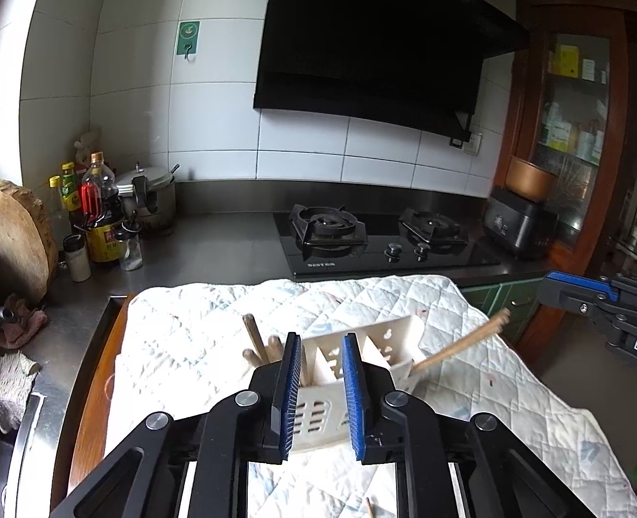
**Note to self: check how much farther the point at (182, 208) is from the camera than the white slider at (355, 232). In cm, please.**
Not found

**Is the quilted cloth at (193, 336) less than 30 cm away from where the picture was taken?**
No

**Using depth, how far is the point at (245, 58) from the white slotted utensil holder at (381, 346)? In cm, please.**
About 98.0 cm

**Can the camera see the gas stove right now?**
Yes

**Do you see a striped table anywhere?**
No

**Let me know the depth of the point at (309, 155). In cm, please.**
About 105.4 cm

**I'm wondering how far the point at (478, 73) is from the point at (389, 117). In cm, please.**
About 48.9 cm

